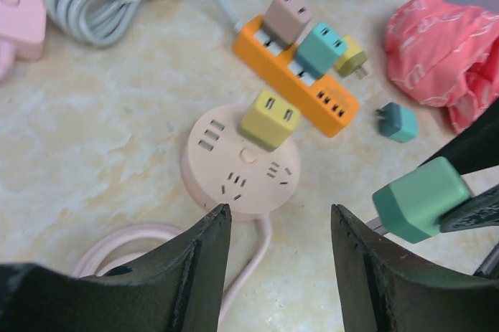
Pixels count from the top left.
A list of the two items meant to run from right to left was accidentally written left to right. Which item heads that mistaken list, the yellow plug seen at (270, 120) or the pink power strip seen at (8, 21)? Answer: the pink power strip
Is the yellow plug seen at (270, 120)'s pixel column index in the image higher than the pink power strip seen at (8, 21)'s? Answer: yes
